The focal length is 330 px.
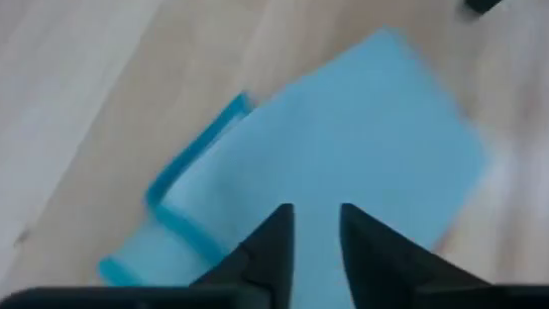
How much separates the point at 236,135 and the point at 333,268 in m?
0.084

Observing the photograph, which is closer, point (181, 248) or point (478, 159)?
point (181, 248)

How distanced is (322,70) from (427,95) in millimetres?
73

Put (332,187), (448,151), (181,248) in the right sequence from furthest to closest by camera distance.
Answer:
1. (448,151)
2. (332,187)
3. (181,248)

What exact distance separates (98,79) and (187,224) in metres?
0.080

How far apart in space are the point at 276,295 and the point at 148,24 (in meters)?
0.154

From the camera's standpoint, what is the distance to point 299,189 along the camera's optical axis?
0.168 meters

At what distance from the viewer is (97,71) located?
0.157 meters

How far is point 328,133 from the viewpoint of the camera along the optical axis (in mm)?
179

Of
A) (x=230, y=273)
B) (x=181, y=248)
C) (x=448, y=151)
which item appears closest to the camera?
(x=230, y=273)

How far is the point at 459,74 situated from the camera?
0.218 m

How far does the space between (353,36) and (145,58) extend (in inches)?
4.73

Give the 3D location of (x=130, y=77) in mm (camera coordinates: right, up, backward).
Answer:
(-69, 37, -160)

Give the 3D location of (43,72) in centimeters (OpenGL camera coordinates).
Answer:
(-10.3, 3.7, -15.1)

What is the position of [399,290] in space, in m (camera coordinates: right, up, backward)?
(0.024, -0.026, -0.061)

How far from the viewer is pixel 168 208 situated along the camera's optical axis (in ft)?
0.490

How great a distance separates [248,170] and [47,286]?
0.097 meters

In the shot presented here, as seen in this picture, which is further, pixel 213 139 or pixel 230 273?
pixel 213 139

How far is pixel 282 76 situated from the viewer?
7.15 inches

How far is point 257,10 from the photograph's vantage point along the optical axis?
0.611 feet

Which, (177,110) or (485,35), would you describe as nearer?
(177,110)

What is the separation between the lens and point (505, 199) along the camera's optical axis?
207 mm

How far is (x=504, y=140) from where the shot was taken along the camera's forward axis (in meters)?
0.217
